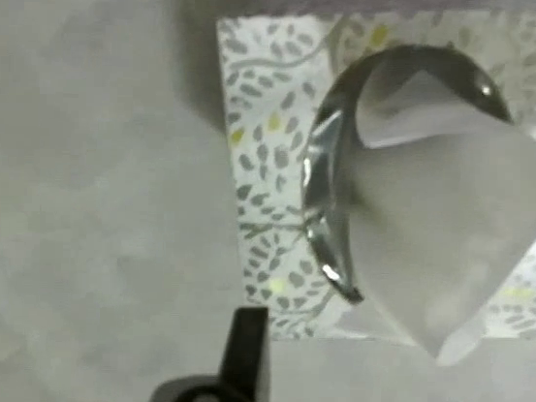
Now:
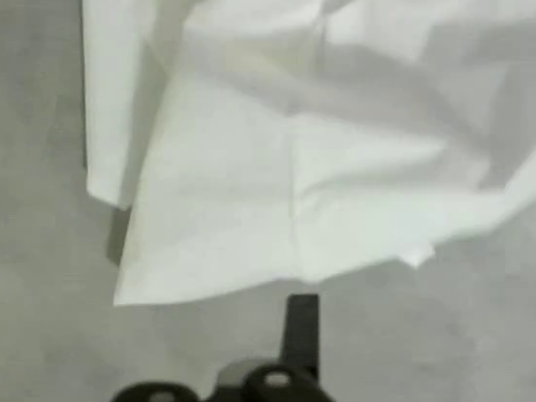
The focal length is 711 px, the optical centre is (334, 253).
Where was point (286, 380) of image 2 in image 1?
on the gripper
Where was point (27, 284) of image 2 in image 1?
out of view
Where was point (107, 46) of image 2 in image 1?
out of view
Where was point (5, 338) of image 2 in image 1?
out of view
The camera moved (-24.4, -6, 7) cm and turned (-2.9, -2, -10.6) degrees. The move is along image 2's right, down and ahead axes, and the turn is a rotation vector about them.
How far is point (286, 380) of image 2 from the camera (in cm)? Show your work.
Match in image 1: it moves with the camera, so can't triangulate
Depth ≈ 12.0 cm
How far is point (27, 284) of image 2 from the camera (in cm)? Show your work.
Match in image 1: out of view, so can't triangulate
Depth ≈ 39.8 cm
